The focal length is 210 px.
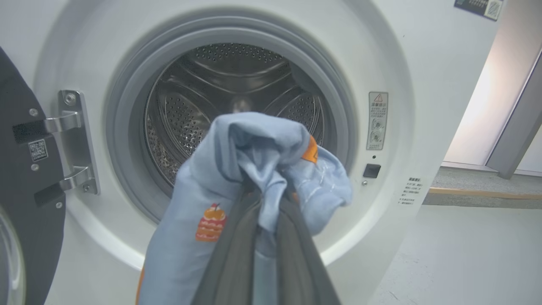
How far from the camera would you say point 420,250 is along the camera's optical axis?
851mm

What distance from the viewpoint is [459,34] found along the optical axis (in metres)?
0.233

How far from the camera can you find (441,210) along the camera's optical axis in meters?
1.145

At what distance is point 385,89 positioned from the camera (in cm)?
26.4

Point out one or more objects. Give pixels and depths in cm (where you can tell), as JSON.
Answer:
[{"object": "door hinge", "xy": [72, 140], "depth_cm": 24.3}, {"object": "blue garment", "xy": [254, 169]}]

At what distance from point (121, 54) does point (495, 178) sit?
2.104m

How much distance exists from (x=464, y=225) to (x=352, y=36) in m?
1.329

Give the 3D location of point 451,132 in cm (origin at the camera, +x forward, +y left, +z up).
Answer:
(27.9, -24.8, 2.0)

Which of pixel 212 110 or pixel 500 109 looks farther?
pixel 500 109

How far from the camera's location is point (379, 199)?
1.072 ft

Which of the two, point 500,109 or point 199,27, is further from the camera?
point 500,109

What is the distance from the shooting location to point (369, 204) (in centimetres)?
33.4

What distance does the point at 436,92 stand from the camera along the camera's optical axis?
0.256m

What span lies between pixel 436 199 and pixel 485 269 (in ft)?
1.478

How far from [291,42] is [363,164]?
195 millimetres

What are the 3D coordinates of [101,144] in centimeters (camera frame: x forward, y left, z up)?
(25.8, 20.8, 0.3)

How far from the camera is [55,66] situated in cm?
21.2

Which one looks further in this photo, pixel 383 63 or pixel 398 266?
pixel 398 266
